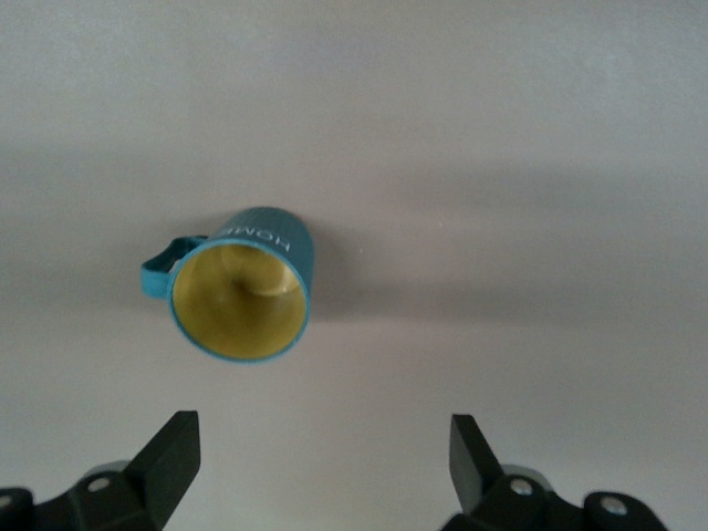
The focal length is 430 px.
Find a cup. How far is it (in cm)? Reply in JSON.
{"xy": [245, 300], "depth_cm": 34.0}
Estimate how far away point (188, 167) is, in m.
0.32
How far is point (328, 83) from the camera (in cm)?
29.6
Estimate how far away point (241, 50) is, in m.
0.29
